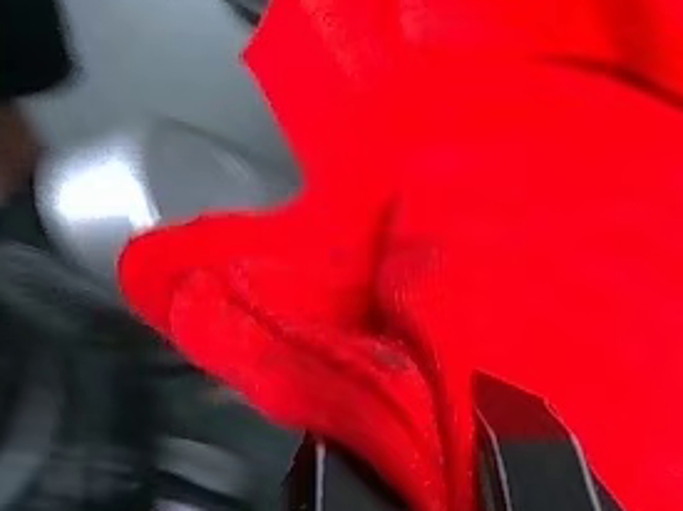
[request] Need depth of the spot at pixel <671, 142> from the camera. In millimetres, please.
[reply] Estimated at 142 mm.
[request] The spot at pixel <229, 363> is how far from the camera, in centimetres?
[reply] Close to 8.6 cm.
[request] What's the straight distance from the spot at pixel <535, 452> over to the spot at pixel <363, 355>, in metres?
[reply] Straight line: 0.015 m.
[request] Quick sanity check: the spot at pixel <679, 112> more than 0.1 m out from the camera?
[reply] yes
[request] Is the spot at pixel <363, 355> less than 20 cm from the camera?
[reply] yes
